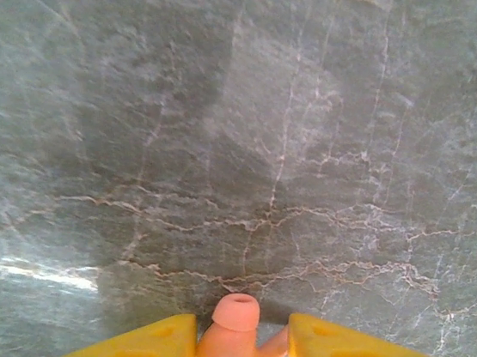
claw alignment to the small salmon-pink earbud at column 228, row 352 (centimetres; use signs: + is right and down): [-0.4, +0.2]
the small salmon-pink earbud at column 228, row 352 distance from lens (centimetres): 8.9
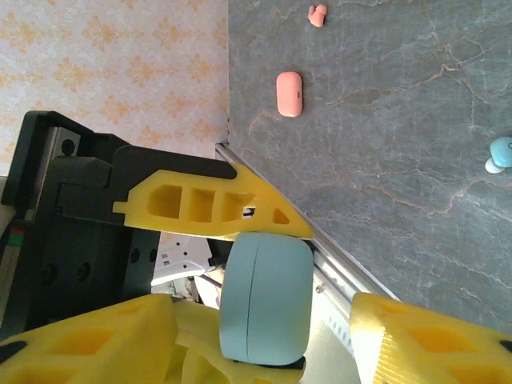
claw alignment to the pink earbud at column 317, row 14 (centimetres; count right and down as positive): [+6.5, -9.7]
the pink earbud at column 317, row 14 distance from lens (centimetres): 35.0
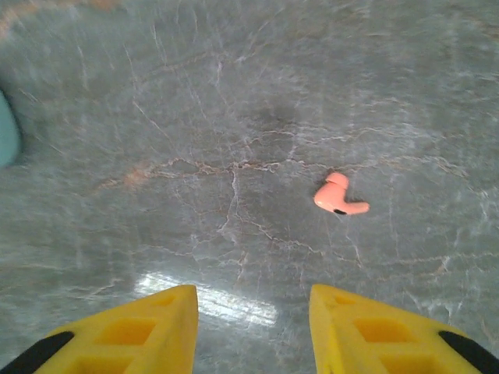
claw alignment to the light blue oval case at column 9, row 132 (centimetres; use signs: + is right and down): [-14.1, -2.3]
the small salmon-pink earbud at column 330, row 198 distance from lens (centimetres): 17.1
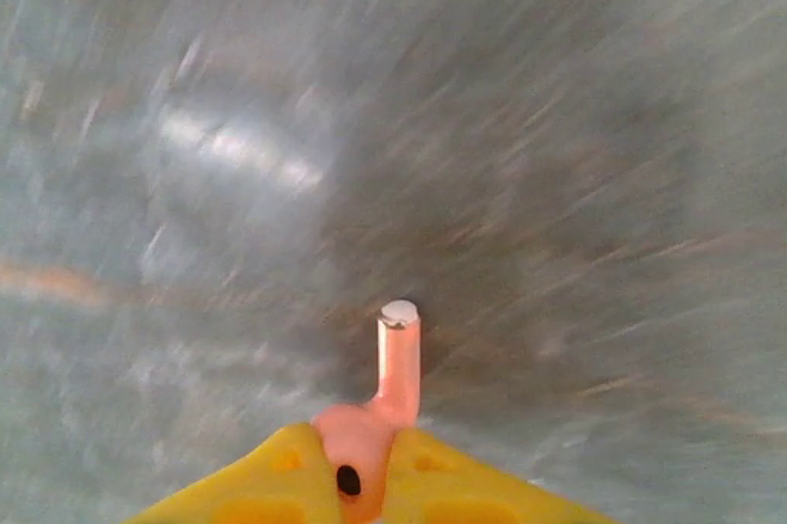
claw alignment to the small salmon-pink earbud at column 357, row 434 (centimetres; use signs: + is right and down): [-0.2, -0.6]
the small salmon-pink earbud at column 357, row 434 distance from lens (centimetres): 9.0
